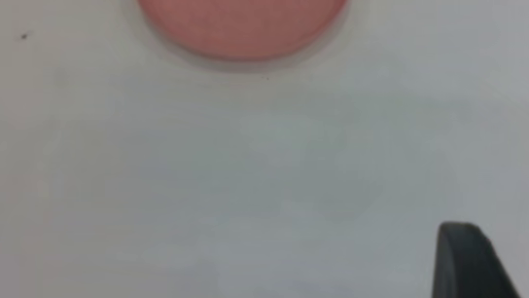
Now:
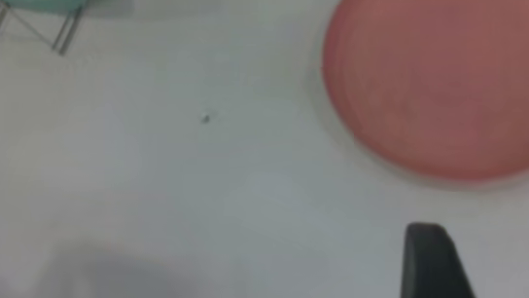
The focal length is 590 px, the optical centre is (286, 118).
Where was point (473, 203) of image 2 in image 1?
[262, 81]
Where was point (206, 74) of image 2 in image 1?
[22, 1]
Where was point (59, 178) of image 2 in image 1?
out of view
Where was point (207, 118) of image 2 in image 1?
[24, 36]
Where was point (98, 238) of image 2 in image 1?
out of view
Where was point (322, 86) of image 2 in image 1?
[134, 7]
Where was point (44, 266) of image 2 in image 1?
out of view
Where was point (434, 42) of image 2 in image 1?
out of view
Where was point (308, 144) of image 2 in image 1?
[124, 50]
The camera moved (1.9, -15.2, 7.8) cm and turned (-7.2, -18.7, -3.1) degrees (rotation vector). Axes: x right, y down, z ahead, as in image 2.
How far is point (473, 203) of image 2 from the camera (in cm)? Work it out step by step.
Match in image 1: (262, 81)
Lens distortion: small
With the camera's turn undone = (262, 81) rotated by (7.2, 18.7, 3.1) degrees = (465, 6)
Shift in y = 6 − 203 = -197 px
Pixels from centre = 6 − 118 = -112 px
Depth = (focal length × move down − pixels from centre × move ahead) / shift = (590 × (-15.2) − (-112) × 7.8) / (-197) = (-8968 − (-873.6)) / (-197) = -8094.4 / (-197) = 41.1 cm
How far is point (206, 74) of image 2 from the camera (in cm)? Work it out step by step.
Match in image 1: (22, 1)
Lens distortion: small
With the camera's turn undone = (22, 1) rotated by (7.2, 18.7, 3.1) degrees = (234, -74)
Shift in y = -74 − 74 = -148 px
Pixels from centre = -74 − 118 = -192 px
Depth = (focal length × move down − pixels from centre × move ahead) / shift = (590 × (-15.2) − (-192) × 7.8) / (-148) = (-8968 − (-1497.6)) / (-148) = -7470.4 / (-148) = 50.5 cm
